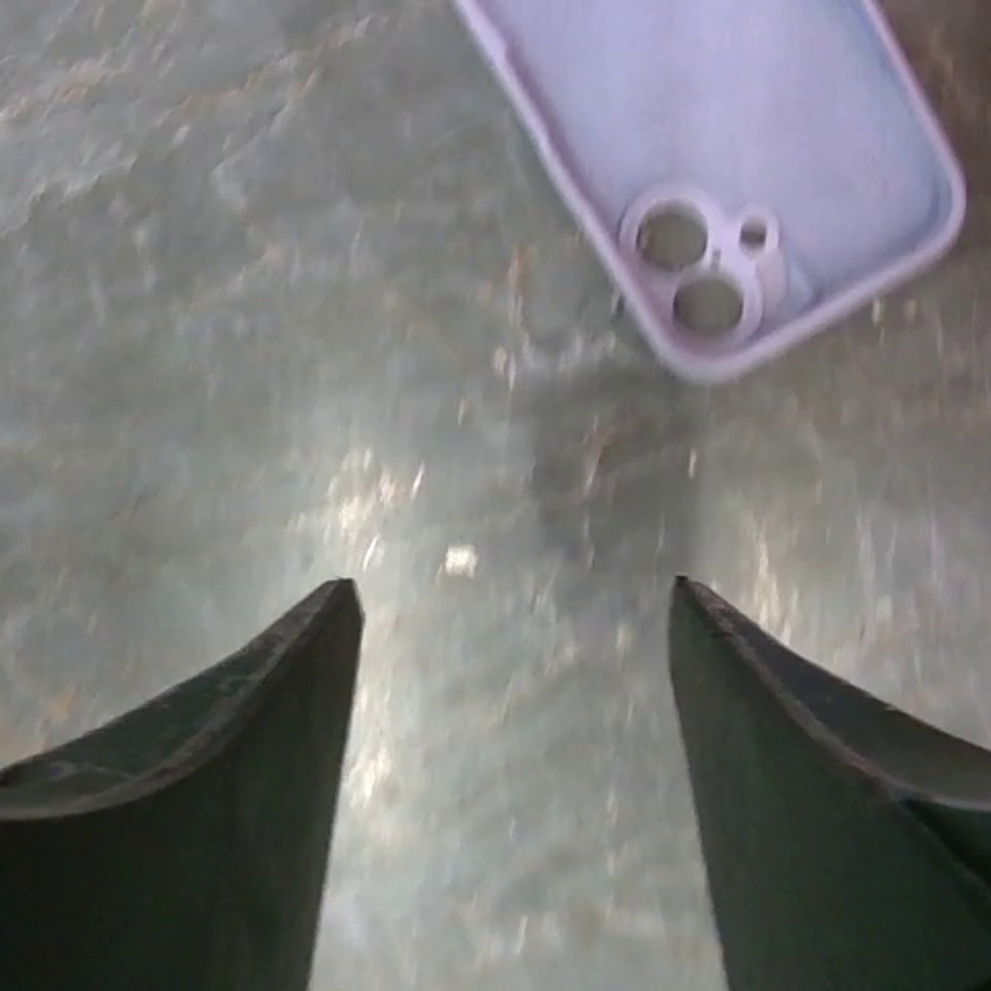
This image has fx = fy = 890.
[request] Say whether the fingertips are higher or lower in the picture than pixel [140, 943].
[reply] higher
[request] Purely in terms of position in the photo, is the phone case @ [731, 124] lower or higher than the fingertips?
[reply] higher
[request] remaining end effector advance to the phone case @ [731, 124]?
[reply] 0.113 m
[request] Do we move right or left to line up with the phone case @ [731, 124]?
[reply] right
